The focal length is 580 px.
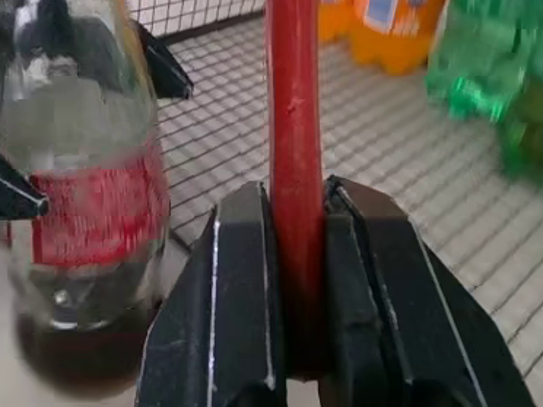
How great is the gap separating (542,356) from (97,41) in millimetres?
221

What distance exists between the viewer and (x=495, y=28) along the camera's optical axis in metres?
0.338

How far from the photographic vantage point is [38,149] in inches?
5.79

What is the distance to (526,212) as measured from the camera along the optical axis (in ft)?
1.068

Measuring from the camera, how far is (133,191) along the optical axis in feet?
0.547

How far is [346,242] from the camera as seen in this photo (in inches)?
3.00

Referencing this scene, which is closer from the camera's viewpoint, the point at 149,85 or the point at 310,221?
the point at 310,221

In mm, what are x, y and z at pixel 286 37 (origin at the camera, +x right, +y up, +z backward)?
(2, 23, -78)

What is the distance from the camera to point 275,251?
0.250 feet

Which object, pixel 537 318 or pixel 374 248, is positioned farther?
pixel 537 318

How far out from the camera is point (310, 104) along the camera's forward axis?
0.255 feet

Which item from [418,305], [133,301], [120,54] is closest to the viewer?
[418,305]

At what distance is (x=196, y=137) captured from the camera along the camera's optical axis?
0.326 meters

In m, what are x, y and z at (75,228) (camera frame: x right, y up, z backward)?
(-0.055, -0.007, -0.161)

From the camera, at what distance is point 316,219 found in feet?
0.253

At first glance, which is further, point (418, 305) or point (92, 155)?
point (92, 155)

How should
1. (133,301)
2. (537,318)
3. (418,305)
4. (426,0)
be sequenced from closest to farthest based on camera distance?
(418,305), (133,301), (537,318), (426,0)

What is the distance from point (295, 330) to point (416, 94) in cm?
34.8

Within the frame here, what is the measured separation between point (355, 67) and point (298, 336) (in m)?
0.356

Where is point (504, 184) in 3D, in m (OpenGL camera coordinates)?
(0.134, 0.012, -0.341)

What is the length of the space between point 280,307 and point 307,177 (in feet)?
0.056

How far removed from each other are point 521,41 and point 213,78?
18.8 cm

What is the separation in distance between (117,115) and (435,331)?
0.115m
